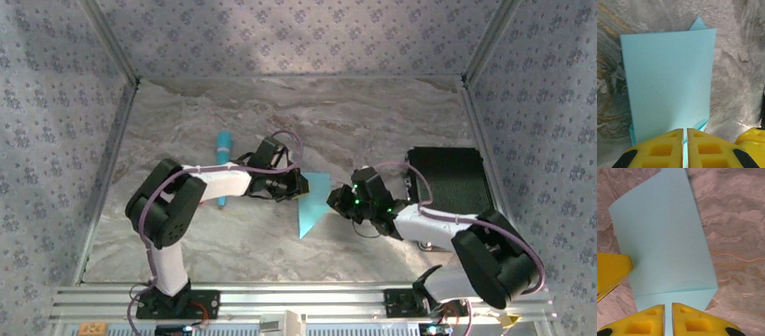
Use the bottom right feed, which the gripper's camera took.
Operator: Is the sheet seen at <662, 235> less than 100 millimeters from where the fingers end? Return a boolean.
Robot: True
